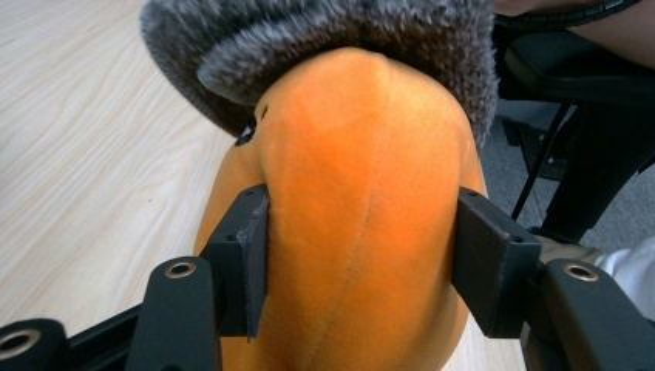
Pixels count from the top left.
Prompt: is the camera less than 6 inches away from pixel <138, 163>
True or false?
Response: False

Prompt: 5 inches: is pixel <624, 78> farther than that from the camera? True or false?
Response: True

Prompt: Work out how far pixel <597, 235> is from the camera's viewpoint. Reply in plain English.
Response: Maybe 42.1 inches.

Prompt: Pixel <420, 198> and pixel <105, 299>: which of them is farther from the lens? Reply in plain English.
Response: Pixel <105, 299> is further away.

Prompt: Report the depth value at pixel <478, 309>. Reply in plain English.
Response: 3.1 inches from the camera.

Prompt: So is pixel <200, 133> further from the camera than 6 inches, would you say? True or false?
Response: True

